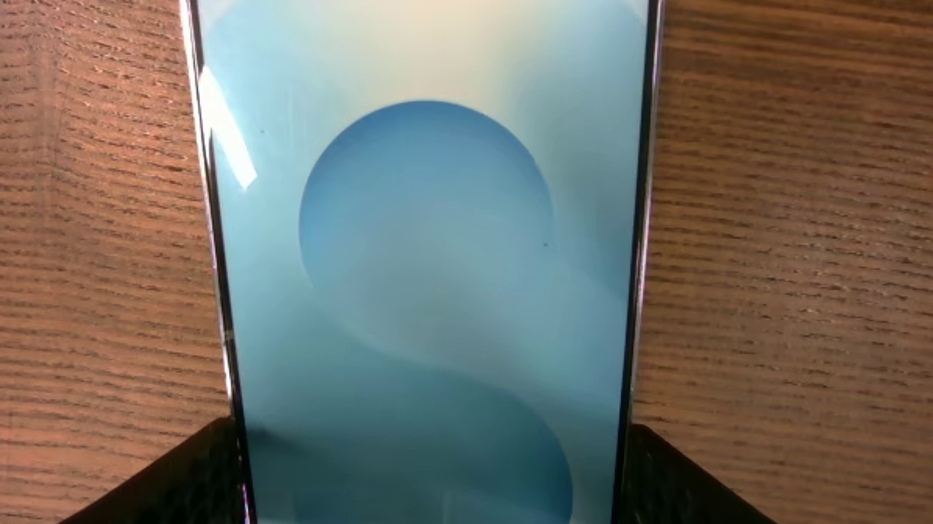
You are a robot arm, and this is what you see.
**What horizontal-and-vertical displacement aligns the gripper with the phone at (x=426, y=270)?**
Left by 0.0 centimetres; up by 3.7 centimetres.

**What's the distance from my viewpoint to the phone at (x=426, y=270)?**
8.1 centimetres.

